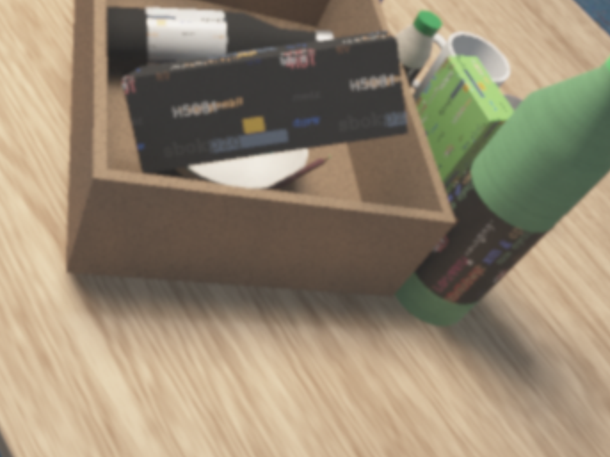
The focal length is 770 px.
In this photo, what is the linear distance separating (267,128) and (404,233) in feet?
0.50

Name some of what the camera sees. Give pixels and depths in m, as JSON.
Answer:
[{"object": "bottle", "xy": [527, 184], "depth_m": 0.596}, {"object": "box", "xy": [265, 102], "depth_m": 0.591}]

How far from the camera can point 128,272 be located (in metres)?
0.64

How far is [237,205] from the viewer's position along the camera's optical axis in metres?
0.59

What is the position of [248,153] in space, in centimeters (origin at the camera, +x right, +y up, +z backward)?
(-4.4, 5.9, -60.4)

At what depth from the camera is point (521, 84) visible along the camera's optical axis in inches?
42.38

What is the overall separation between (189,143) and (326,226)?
0.421 ft

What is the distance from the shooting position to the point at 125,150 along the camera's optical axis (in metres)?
0.72

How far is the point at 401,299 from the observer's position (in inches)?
29.05

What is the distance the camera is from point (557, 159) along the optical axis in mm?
572

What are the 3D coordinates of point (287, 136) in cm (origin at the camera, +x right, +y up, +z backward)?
(-1.4, 7.2, -60.0)

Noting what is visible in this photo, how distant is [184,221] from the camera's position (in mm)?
594

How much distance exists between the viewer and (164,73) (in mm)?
584
